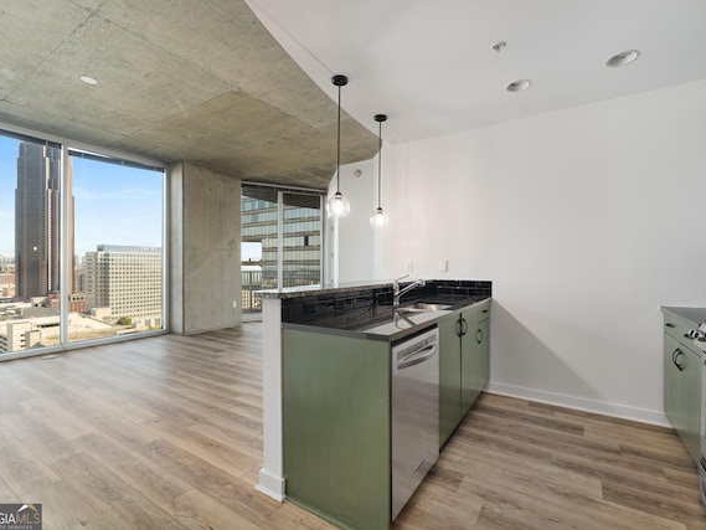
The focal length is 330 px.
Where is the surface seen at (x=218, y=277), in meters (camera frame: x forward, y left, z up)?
(6.37, 2.53, -0.24)

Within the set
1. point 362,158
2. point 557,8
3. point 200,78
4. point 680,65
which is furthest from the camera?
point 362,158

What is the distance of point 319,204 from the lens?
7922 mm

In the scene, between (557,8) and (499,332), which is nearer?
(557,8)

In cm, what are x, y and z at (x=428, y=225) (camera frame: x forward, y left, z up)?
(372, -85, 44)

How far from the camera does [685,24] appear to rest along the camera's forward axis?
194cm

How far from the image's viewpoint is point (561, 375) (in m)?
2.99

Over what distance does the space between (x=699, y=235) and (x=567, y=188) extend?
3.21 feet

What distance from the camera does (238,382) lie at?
357 cm

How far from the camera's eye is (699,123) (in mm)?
2517

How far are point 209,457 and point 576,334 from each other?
3090 millimetres

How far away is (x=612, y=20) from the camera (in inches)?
75.7

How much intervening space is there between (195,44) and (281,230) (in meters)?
4.83

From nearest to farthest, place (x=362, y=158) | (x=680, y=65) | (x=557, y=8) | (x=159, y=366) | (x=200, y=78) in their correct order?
(x=557, y=8)
(x=680, y=65)
(x=200, y=78)
(x=159, y=366)
(x=362, y=158)

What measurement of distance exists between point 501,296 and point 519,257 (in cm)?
41

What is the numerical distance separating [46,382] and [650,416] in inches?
222

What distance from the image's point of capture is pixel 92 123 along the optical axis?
4.21 meters

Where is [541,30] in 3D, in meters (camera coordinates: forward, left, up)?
(2.03, -1.17, 1.45)

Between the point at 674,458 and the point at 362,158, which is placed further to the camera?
the point at 362,158

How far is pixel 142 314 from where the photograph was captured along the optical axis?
5.70 m

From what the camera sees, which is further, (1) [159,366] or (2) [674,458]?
(1) [159,366]

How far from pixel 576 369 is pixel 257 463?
2734 millimetres

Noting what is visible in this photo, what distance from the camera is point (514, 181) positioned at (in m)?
3.24
